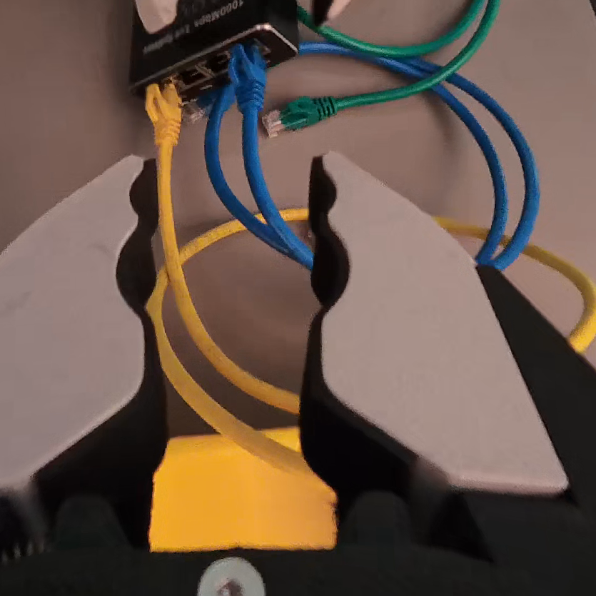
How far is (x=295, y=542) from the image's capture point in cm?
28.1

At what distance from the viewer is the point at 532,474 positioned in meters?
0.072

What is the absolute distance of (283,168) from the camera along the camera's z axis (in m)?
0.294

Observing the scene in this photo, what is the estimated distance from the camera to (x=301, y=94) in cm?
29.9

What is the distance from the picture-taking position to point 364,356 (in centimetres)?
8.2

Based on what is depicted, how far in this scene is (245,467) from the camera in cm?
27.9

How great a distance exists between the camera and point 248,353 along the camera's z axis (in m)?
0.284

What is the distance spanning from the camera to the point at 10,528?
64mm
